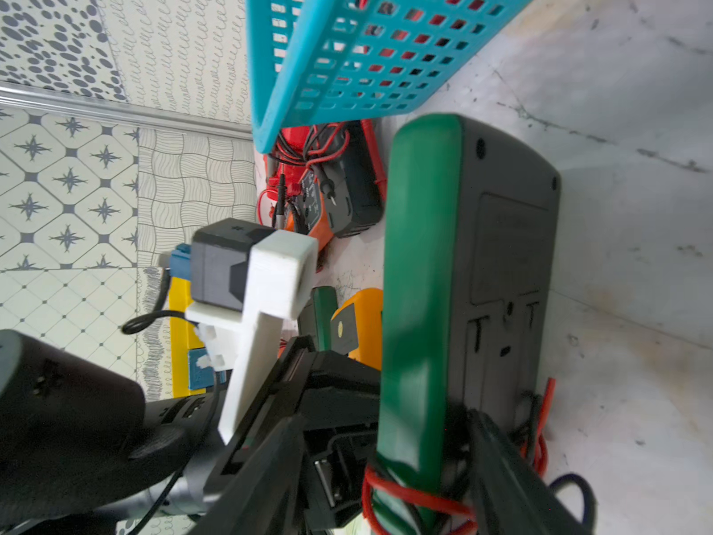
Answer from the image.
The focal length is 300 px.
wrist-cam vertical offset from the gripper axis to the basket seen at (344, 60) = Up 104 millimeters.
axial distance tip to the basket = 98 millimeters.
the basket lateral side vs the fingertips = Left.
